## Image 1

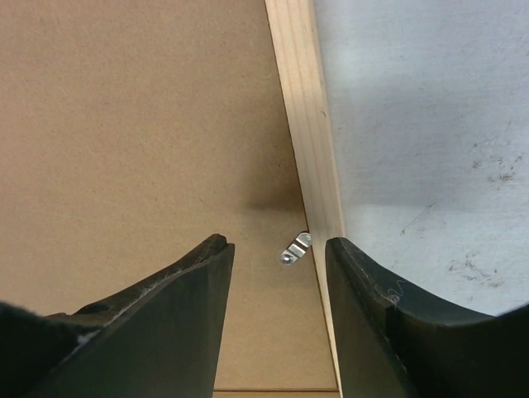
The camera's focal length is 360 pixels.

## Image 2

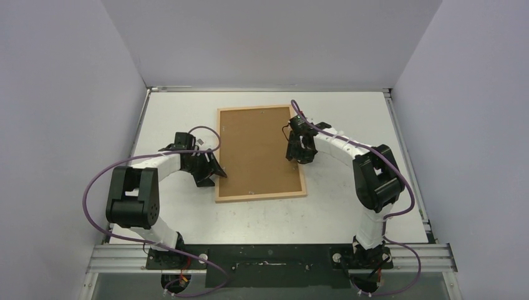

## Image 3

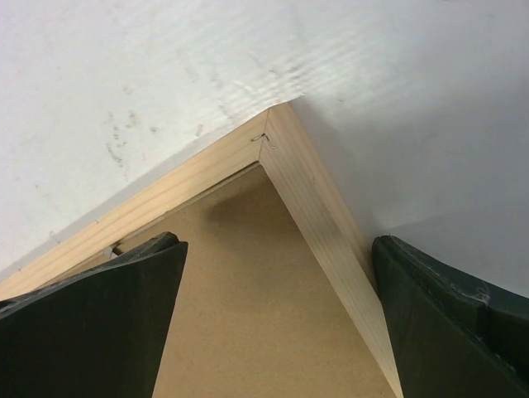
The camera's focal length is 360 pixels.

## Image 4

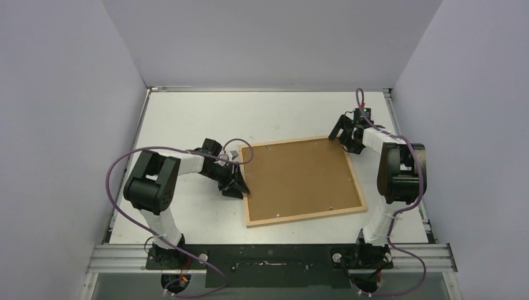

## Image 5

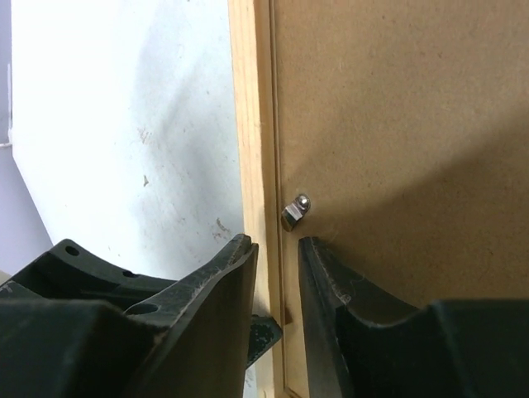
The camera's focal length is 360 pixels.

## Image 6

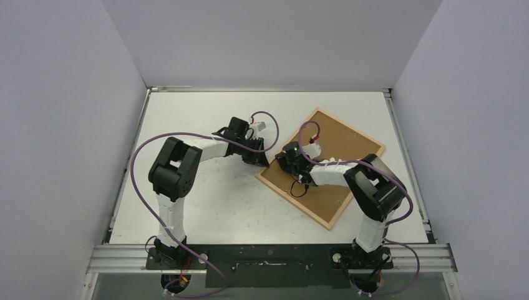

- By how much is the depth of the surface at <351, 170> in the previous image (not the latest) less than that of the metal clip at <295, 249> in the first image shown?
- 55 mm
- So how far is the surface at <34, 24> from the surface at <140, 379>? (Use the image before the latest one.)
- 443 mm
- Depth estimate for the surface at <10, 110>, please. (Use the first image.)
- 174 mm
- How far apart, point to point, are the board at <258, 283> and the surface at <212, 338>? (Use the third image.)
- 49 mm
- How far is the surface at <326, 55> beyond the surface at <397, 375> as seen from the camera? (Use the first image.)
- 84 mm
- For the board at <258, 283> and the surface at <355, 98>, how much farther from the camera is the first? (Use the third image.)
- 33 mm
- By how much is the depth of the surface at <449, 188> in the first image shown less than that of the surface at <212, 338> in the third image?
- 33 mm
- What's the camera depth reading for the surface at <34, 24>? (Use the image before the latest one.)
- 376 mm
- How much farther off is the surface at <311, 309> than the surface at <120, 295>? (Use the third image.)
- 65 mm
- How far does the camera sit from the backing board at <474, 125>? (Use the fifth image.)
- 92 mm
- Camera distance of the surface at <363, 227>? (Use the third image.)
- 150 mm
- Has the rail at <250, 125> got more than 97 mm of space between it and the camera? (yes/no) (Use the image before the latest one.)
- yes
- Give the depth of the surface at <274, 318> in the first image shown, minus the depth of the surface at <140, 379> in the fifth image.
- 158 mm
